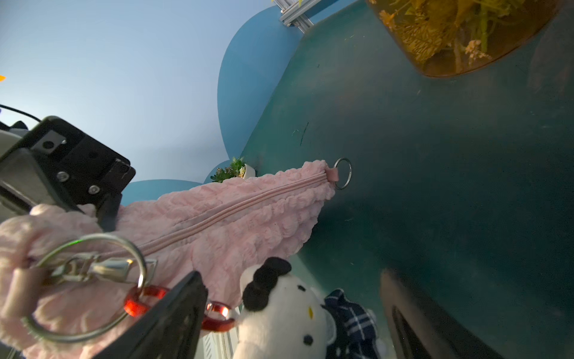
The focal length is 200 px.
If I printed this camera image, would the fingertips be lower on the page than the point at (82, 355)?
no
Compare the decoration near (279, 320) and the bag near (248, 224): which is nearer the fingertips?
the decoration
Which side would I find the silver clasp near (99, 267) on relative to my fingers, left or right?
left
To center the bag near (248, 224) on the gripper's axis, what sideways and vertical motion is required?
left by 0.042m and down by 0.042m
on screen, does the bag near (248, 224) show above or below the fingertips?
above
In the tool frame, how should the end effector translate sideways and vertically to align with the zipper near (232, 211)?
left by 0.056m and down by 0.029m
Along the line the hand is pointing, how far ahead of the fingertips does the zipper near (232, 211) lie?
0.089m
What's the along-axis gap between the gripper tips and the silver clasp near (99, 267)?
0.014m
